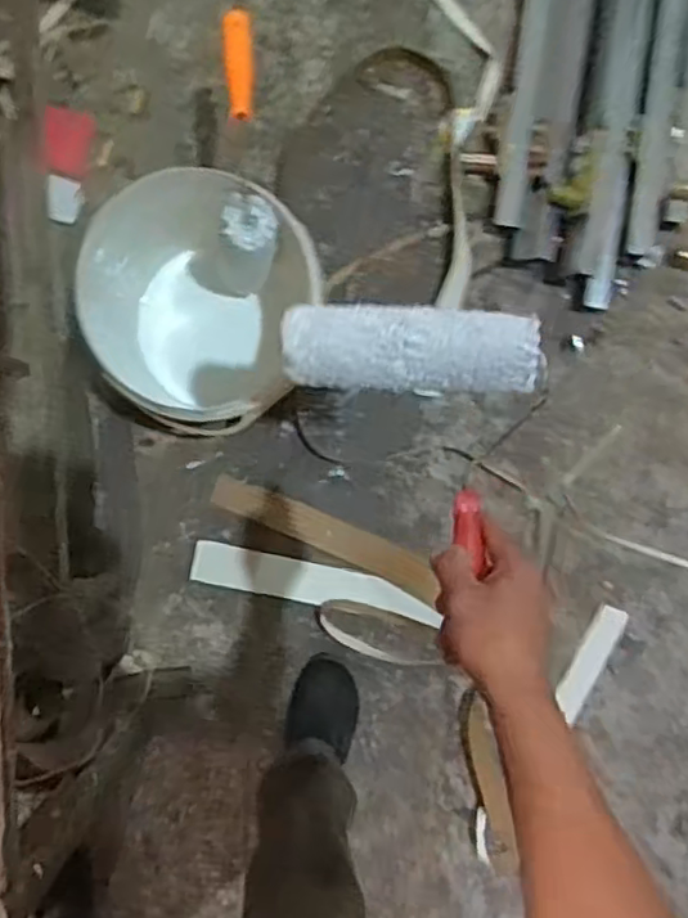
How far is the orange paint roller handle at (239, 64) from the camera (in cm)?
94.4
